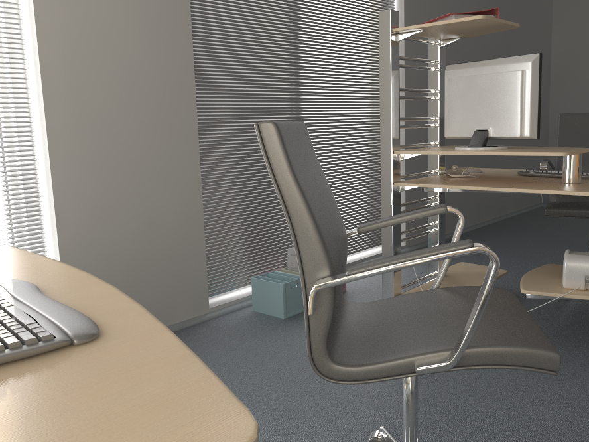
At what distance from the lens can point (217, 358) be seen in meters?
2.69

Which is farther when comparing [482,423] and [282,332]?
[282,332]

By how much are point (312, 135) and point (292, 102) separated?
0.28 m

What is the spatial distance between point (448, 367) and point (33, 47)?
2148 mm

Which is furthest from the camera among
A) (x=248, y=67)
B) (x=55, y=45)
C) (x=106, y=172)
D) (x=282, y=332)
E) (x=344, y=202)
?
(x=344, y=202)

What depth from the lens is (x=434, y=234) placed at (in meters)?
3.35

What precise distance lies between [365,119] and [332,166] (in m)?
0.50

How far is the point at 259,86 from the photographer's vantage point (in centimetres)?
348

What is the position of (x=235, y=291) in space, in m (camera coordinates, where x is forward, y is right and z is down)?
(3.57, -0.36, 0.42)

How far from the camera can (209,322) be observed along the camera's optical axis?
125 inches

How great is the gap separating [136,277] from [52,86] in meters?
0.96

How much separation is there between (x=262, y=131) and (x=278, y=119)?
7.85ft

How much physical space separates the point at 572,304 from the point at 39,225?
9.12 ft

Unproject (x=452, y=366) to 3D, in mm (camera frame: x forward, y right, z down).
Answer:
(1252, 339, 310)

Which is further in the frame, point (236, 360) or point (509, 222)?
point (509, 222)

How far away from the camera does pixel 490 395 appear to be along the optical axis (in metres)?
2.21

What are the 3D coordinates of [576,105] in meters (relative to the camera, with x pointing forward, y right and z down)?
(6.55, 3.17, -1.30)

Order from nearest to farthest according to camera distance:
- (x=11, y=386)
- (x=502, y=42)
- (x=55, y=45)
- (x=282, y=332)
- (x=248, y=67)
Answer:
(x=11, y=386)
(x=55, y=45)
(x=282, y=332)
(x=248, y=67)
(x=502, y=42)

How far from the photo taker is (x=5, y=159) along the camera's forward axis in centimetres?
257

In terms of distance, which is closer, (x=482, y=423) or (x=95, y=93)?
(x=482, y=423)

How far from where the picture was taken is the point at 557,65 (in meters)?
6.62

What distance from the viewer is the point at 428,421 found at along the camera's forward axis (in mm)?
2045

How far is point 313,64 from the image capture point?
3808 mm
